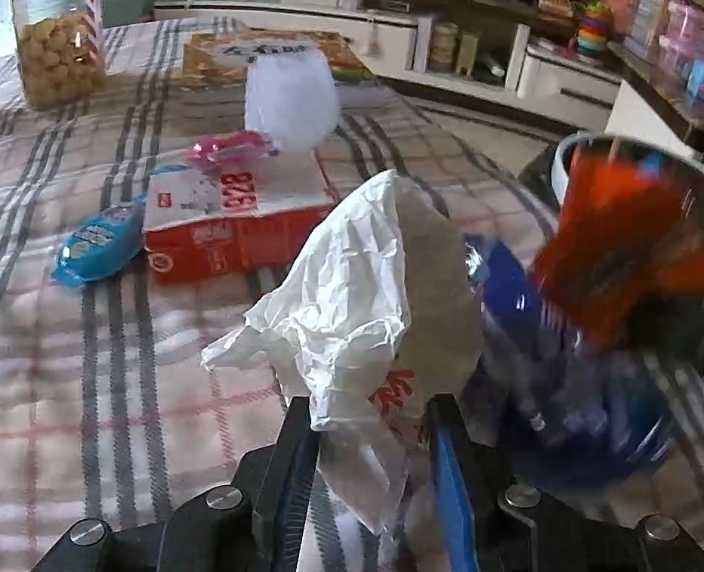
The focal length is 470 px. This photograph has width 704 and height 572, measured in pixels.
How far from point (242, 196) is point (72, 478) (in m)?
0.139

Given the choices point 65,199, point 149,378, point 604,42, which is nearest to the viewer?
point 149,378

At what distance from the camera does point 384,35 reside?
152.8 centimetres

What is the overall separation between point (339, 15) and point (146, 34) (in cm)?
122.0

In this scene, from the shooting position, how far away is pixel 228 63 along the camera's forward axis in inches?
14.00

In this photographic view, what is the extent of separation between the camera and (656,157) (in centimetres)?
32.7

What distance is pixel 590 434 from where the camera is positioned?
0.115 m

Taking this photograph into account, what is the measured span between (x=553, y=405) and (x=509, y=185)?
181mm

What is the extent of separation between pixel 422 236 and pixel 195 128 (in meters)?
0.269

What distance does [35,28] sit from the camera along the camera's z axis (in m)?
0.304

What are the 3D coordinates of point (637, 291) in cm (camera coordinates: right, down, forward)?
(8.1, 0.1, 11.4)

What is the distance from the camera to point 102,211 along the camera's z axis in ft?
0.777

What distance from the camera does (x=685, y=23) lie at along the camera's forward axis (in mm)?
788

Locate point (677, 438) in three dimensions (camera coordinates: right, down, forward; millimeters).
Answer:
(140, 66, 157)

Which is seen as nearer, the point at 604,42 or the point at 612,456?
the point at 612,456

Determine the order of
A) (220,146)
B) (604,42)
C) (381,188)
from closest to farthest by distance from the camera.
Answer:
(381,188)
(220,146)
(604,42)

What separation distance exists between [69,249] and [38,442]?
9.5 cm

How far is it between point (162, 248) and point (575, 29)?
5.605ft

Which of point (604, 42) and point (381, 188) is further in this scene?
point (604, 42)

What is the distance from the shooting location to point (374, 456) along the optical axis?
0.355ft

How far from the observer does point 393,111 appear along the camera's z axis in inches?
13.91

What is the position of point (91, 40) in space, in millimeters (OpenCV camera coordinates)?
(-249, -231, 345)

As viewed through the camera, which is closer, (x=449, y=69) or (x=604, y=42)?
(x=604, y=42)
